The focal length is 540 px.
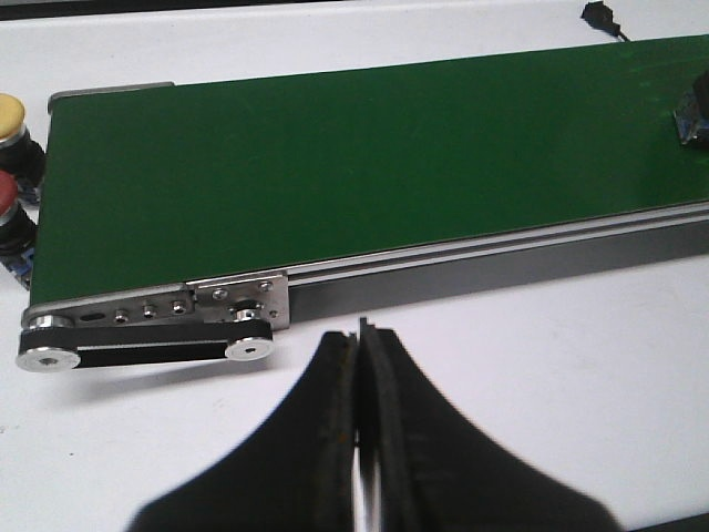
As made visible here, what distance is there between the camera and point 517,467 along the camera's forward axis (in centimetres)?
6.7

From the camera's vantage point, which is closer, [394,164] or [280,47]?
[394,164]

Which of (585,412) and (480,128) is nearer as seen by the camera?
(585,412)

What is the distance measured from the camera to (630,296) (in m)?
0.374

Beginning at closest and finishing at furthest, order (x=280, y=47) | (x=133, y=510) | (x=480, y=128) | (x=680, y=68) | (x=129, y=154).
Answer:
(x=133, y=510) → (x=129, y=154) → (x=480, y=128) → (x=680, y=68) → (x=280, y=47)

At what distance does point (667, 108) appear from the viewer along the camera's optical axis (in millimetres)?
377

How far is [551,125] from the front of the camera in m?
0.361

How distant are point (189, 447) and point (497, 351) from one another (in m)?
0.193

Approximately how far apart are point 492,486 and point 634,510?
30.0 cm

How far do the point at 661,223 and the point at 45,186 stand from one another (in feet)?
1.203

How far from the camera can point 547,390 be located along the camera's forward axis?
33.5 cm

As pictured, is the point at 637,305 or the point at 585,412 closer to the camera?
the point at 585,412

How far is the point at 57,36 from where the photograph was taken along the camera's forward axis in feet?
1.595

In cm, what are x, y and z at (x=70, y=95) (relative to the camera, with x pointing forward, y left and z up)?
(35.0, 18.2, 9.3)

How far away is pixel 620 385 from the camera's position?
339 millimetres

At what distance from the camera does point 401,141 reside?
347 millimetres

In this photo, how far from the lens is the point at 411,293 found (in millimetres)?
366

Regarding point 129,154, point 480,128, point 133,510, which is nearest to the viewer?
point 133,510

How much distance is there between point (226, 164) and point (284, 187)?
0.039 metres

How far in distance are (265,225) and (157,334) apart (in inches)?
3.15

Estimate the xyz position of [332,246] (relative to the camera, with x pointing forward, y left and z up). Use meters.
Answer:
(0.301, 0.012, -0.003)

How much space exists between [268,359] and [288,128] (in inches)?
5.77

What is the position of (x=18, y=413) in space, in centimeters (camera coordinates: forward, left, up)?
(31.0, 19.1, -9.8)
